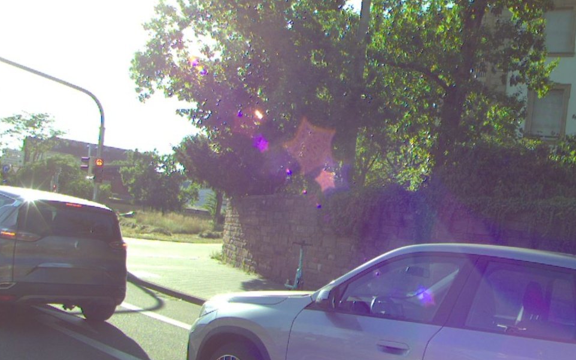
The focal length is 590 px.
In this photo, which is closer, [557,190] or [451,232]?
[557,190]

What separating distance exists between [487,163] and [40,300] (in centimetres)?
827

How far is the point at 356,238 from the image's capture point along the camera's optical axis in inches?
523

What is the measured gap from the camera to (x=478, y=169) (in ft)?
37.6

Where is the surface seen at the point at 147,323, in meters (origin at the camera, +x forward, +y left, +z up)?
(8.96, 2.09, -2.08)

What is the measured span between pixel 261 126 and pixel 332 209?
7536 mm

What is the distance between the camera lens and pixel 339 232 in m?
14.1

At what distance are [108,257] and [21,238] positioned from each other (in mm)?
1065

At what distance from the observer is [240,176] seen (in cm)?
2044

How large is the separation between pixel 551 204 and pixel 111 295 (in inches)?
283

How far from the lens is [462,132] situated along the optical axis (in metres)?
17.8

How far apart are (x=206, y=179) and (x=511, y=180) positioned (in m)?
12.5

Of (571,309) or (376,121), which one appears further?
(376,121)

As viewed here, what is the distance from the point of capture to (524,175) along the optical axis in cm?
1091

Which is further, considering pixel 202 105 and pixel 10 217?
pixel 202 105

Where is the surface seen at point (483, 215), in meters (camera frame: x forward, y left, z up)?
(10.86, -3.70, -0.64)

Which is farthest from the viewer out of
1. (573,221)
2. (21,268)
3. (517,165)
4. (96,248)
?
(517,165)

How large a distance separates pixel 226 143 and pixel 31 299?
1455 centimetres

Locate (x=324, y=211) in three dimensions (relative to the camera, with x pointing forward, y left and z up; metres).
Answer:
(14.53, -0.92, -0.76)

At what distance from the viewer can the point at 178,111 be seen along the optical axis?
66.2ft

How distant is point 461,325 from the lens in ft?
10.8

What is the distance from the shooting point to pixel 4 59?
18842mm

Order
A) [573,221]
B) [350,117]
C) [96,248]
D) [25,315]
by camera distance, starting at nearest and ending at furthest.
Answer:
[96,248]
[25,315]
[573,221]
[350,117]
